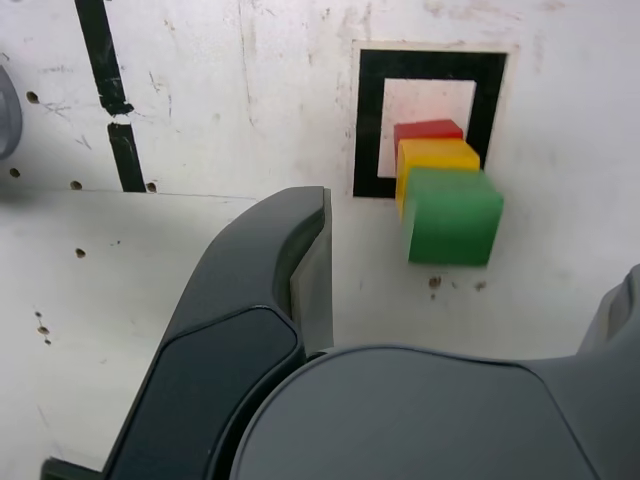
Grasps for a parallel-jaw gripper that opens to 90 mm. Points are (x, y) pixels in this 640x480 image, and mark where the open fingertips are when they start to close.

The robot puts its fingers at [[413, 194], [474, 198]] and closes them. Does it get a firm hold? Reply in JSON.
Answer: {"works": false, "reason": "too_narrow"}

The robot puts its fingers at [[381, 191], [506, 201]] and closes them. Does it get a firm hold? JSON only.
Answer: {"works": true}

